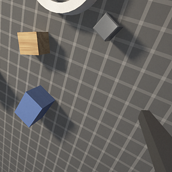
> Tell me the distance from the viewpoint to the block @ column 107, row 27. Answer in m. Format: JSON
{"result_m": 0.164}
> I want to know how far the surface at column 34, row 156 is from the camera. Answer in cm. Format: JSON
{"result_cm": 33.3}
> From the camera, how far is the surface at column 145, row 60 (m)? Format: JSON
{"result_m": 0.182}
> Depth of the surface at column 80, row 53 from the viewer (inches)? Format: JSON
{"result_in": 8.4}
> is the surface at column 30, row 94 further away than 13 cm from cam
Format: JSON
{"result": true}
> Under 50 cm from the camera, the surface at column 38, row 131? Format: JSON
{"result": true}
